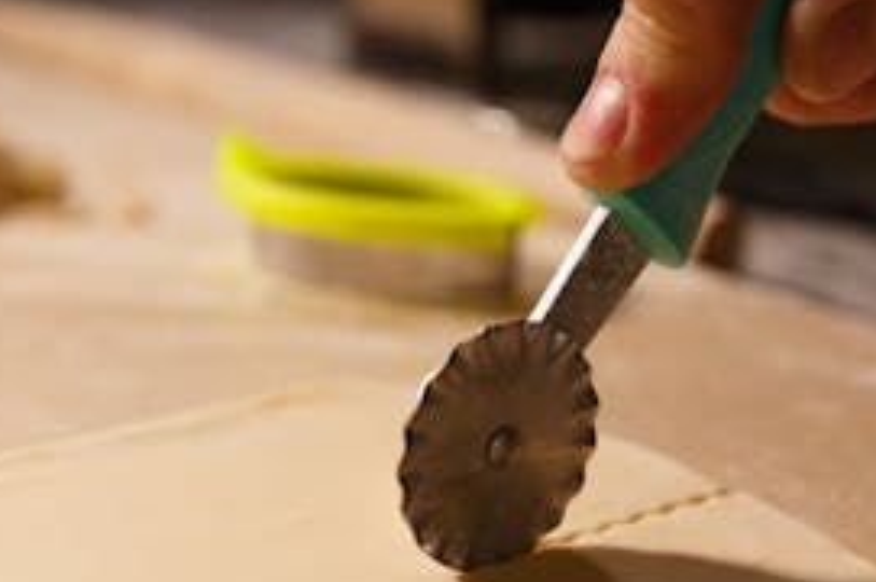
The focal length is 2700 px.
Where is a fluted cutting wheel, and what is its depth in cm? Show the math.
Position in the image: (499, 444)
Opposite edges: (444, 564), (551, 328)
Size in pixels = √((551 - 444)² + (564 - 328)²) = 259 px
Real size ≈ 4.2 cm
Depth = focal length · real size / size in pixels = 2700 · 4.2 / 259 = 43.8 cm
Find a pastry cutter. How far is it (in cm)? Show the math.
Position in the image: (376, 224)
Opposite edges: (221, 189), (512, 253)
Size in pixels = √((512 - 221)² + (253 - 189)²) = 298 px
Real size ≈ 6.5 cm
Depth = focal length · real size / size in pixels = 2700 · 6.5 / 298 = 58.9 cm
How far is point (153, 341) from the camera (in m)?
0.553
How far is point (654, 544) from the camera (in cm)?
45.3
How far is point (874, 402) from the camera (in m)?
0.531
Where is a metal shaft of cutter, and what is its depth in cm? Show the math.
Position in the image: (589, 279)
Opposite edges: (560, 328), (619, 218)
Size in pixels = √((619 - 560)² + (328 - 218)²) = 125 px
Real size ≈ 2.0 cm
Depth = focal length · real size / size in pixels = 2700 · 2.0 / 125 = 43.2 cm
